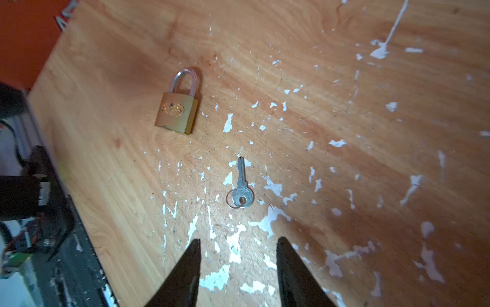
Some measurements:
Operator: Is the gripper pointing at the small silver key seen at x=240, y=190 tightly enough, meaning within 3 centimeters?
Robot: Yep
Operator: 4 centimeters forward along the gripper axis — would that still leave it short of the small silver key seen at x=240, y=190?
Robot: Yep
